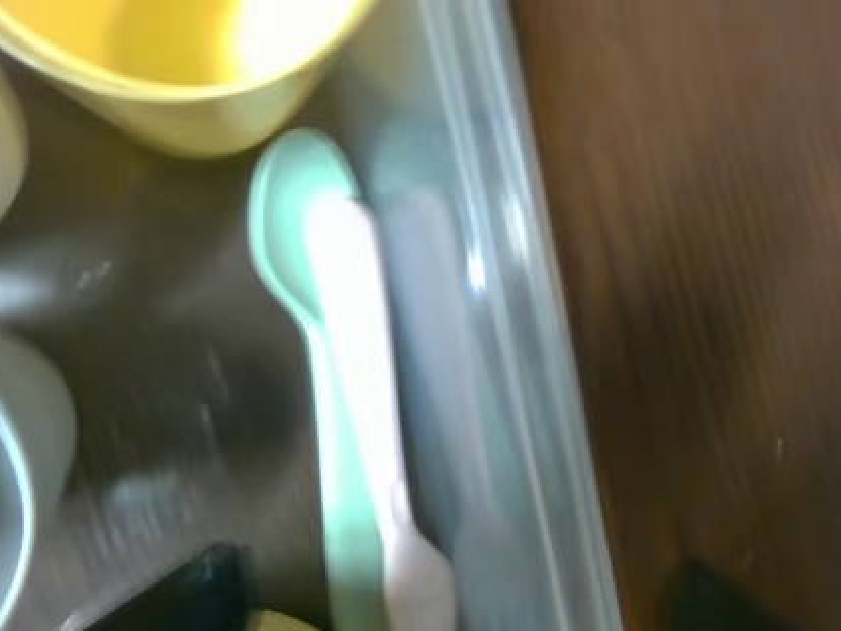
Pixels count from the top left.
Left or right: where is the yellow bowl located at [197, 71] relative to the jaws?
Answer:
left
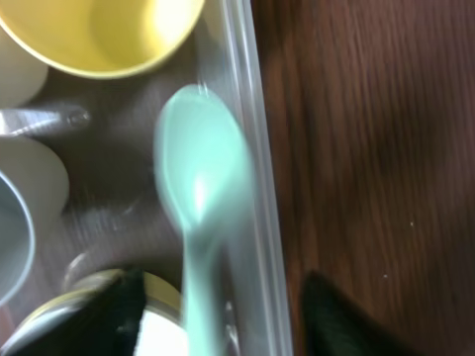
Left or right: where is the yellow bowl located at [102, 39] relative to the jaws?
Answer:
left
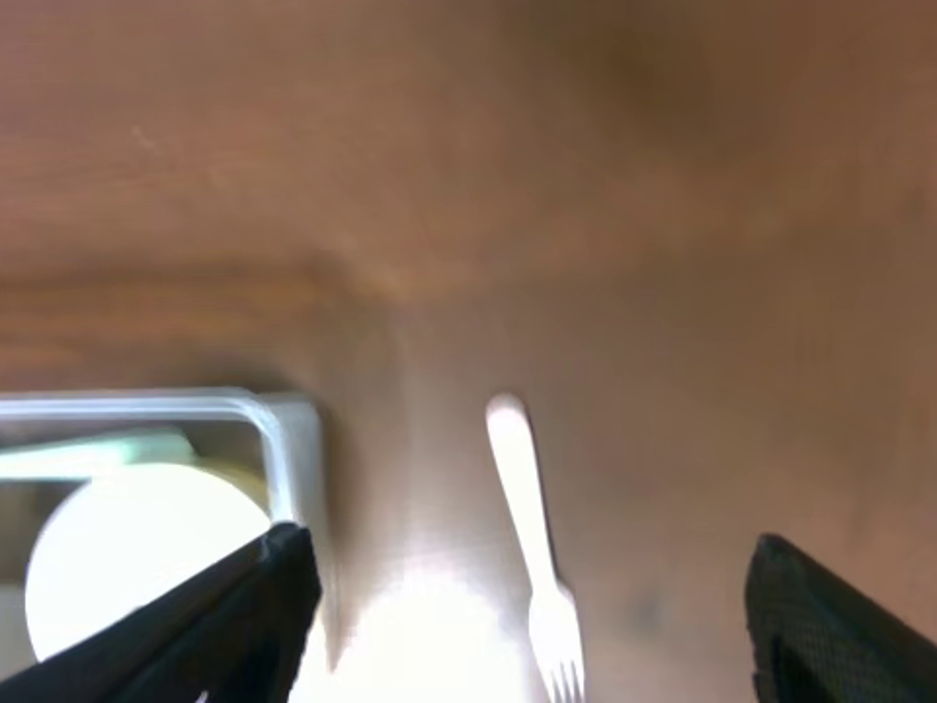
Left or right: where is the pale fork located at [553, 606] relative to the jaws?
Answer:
right
